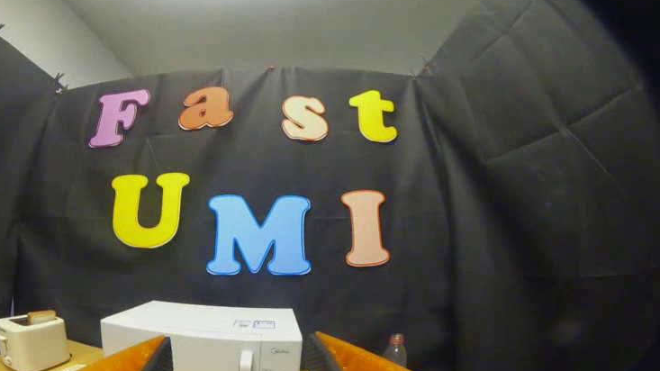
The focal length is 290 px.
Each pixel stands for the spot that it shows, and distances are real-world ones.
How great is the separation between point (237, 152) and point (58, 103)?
1032mm

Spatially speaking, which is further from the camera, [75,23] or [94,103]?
[75,23]

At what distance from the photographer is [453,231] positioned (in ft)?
3.10

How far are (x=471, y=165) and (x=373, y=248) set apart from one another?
478mm

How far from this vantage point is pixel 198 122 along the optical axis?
3.477 ft

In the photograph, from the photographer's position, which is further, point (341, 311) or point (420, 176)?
point (420, 176)

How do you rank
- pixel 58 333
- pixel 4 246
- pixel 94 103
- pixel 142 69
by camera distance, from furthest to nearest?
pixel 142 69, pixel 94 103, pixel 4 246, pixel 58 333

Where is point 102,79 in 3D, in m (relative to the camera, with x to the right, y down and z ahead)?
(-1.939, -1.228, 1.946)

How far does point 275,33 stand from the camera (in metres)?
2.34

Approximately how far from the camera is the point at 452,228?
952 mm

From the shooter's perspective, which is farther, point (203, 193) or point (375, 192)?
point (375, 192)

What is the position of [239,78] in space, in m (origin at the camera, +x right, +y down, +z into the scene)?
(-0.365, -0.552, 1.187)

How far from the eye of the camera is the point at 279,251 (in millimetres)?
910

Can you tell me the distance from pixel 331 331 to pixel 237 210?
557mm

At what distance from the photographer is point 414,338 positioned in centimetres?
85.3

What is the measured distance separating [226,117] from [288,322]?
89.4cm

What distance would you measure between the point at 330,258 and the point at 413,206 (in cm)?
37.3

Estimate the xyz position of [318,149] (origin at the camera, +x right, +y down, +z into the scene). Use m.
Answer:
(-0.039, -0.156, 1.098)

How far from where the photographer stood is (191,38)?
2231mm

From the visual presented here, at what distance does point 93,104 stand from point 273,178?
0.96 m

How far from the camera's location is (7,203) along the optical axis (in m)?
0.62

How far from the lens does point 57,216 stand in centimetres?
76.3

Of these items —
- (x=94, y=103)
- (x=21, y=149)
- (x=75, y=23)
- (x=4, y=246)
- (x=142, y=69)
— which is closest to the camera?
(x=4, y=246)
